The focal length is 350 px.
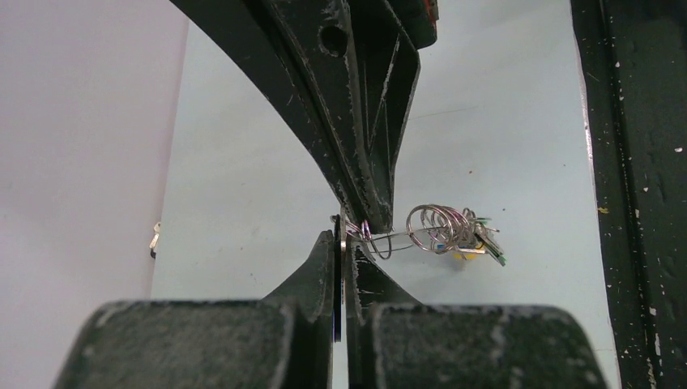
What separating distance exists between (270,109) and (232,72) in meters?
0.149

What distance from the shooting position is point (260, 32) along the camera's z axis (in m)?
0.103

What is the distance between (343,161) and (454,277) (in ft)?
0.898

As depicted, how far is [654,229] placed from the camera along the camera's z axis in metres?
0.277

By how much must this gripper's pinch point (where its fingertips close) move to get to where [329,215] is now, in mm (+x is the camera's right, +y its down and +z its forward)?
(-20, 8, 312)

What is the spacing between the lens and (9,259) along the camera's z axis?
505 millimetres

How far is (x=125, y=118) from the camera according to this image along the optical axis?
65.9cm

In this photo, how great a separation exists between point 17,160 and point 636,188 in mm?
777

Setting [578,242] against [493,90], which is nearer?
[578,242]

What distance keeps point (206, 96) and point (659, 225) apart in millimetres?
697

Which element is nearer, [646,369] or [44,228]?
[646,369]

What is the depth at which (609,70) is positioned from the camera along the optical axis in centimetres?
32.1

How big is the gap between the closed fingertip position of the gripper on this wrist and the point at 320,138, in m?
0.047

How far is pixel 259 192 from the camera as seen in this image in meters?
0.544

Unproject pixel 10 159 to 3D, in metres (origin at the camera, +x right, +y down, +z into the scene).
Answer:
(-0.501, -0.053, 0.515)

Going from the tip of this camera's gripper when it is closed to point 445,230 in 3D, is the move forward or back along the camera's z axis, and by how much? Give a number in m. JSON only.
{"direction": "forward", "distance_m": 0.217}

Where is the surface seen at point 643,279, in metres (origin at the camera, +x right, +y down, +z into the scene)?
(0.239, 0.068, 0.277)

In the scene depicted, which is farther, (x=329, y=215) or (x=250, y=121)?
(x=250, y=121)

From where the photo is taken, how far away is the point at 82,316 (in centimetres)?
57.2

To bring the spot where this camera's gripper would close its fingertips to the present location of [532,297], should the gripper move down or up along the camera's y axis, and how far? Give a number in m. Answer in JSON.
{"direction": "down", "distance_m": 0.075}

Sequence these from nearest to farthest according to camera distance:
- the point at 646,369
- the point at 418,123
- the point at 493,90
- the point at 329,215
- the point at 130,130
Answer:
the point at 646,369 < the point at 493,90 < the point at 418,123 < the point at 329,215 < the point at 130,130

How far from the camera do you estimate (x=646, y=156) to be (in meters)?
0.289

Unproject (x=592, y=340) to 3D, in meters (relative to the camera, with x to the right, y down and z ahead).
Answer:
(0.204, 0.121, 0.286)

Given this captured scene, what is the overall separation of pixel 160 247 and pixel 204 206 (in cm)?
14.6

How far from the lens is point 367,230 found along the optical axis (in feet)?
0.477

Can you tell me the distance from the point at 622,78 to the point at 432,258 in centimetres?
24.1

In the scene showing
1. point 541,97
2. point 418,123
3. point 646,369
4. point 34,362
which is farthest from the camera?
point 34,362
